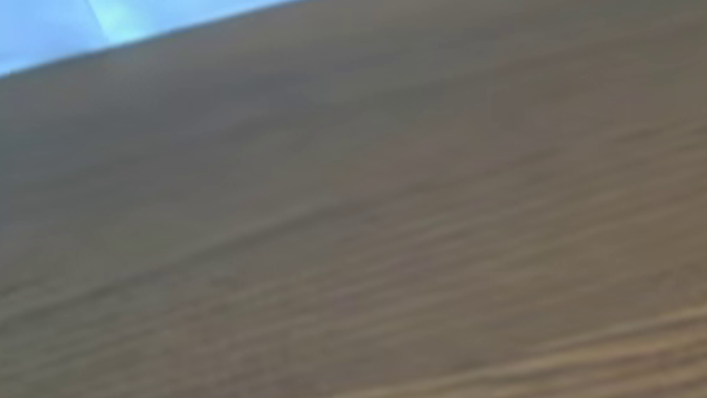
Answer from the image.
Q1. As seen in the photo, which lies farther from the camera: pixel x=381, y=295 or pixel x=482, y=31?
A1. Pixel x=482, y=31

Q2. Depth of pixel x=591, y=115 from the viewer?
A2. 42.3 cm

Q3. Is it more than 100 cm from the camera to pixel x=335, y=206? Write 1 for yes and 0 for no.
A3. 0

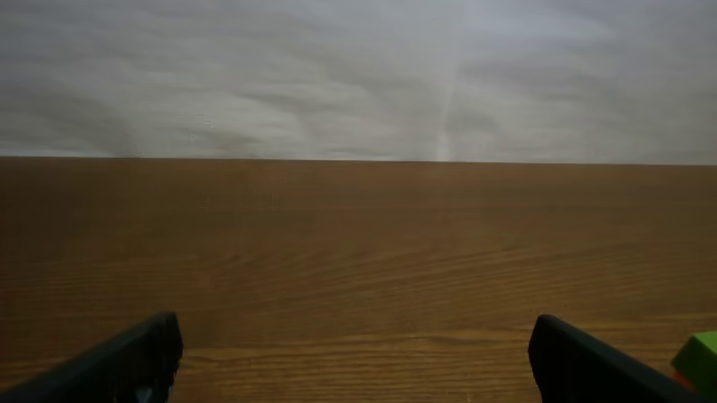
Q4. As seen in the photo, which lies farther from the camera: pixel x=260, y=132 or pixel x=239, y=278?
A4. Pixel x=260, y=132

Q5. Depth of pixel x=318, y=261 from the viewer?
A5. 40.4 cm

Q6. Is it more than 40 cm from the camera to pixel x=117, y=75? Write 1 for yes and 0 for no.
A6. 1

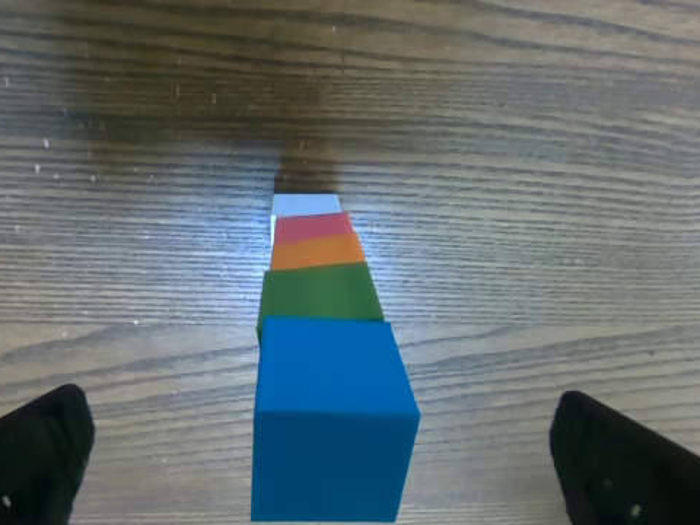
Q7. As seen in the photo, which lies farther from the camera: pixel x=302, y=239 or pixel x=381, y=481?
A7. Pixel x=302, y=239

Q8. Depth of pixel x=595, y=484 from the viewer?
A8. 8.6 cm

Q9. Is it more than 12 cm from the camera to pixel x=37, y=225? Write 1 for yes and 0 for no.
A9. 1

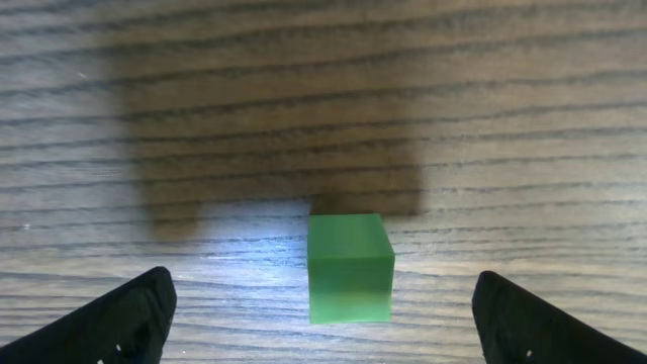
Q10. As seen in the photo, which lies farther from the camera: pixel x=473, y=340 or pixel x=48, y=228?
A10. Pixel x=473, y=340

Q11. Depth of pixel x=215, y=184 from the viewer?
A11. 11.9 cm

Q12. Is it more than 20 cm from the camera to pixel x=550, y=48? Write 1 for yes and 0 for no.
A12. 0

